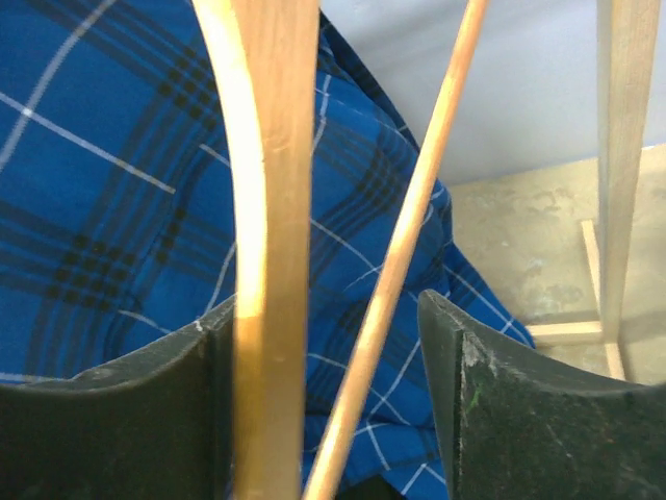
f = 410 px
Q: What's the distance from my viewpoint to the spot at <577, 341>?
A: 44.4 cm.
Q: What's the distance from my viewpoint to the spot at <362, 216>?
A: 33.5 cm.
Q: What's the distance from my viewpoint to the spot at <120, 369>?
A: 7.8 cm.
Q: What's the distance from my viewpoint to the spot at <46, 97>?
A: 19.8 cm.
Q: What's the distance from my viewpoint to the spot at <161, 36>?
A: 23.0 cm.
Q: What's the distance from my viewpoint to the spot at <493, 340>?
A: 9.6 cm.
